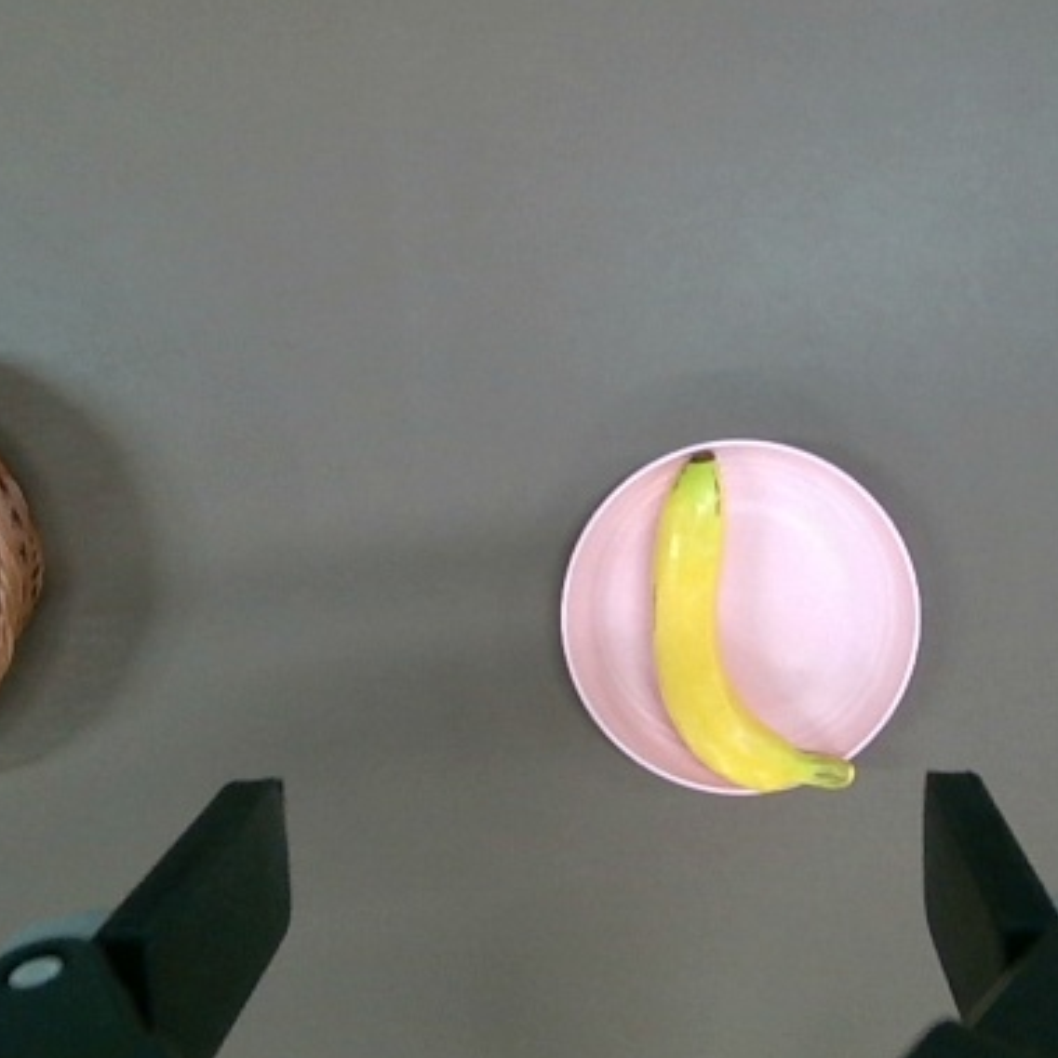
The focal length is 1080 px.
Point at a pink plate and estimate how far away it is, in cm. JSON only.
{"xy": [822, 584], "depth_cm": 60.8}
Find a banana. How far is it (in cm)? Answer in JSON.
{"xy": [729, 738], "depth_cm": 58.5}
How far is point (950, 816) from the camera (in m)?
0.134
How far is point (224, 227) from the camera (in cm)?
61.9
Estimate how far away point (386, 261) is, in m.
0.617
